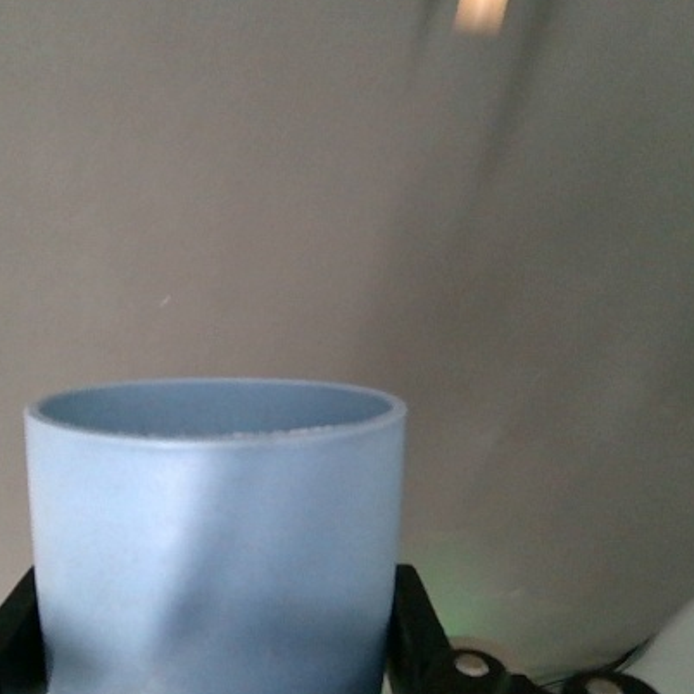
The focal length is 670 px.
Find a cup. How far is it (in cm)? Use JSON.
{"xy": [216, 515], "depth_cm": 10.5}
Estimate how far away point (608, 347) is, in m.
0.600
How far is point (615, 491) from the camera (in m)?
0.715
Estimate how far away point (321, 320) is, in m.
0.600
